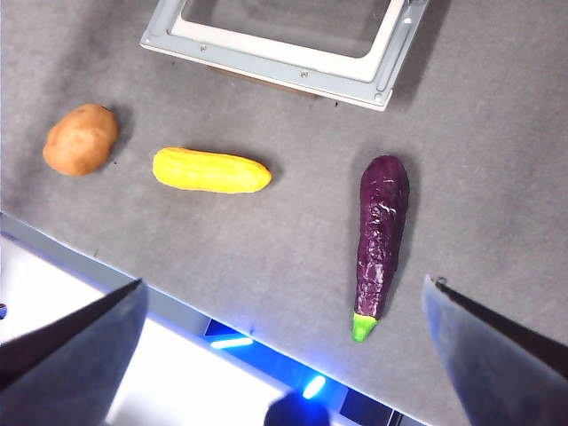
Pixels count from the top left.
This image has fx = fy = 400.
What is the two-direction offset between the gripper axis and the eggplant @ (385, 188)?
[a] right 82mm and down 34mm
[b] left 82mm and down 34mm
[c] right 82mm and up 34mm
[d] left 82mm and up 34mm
[a] right 82mm and down 34mm
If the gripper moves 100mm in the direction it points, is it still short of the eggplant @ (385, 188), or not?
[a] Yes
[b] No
[a] Yes
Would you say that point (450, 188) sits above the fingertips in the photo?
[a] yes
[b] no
[a] yes
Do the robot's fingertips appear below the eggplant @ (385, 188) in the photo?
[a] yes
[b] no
[a] yes
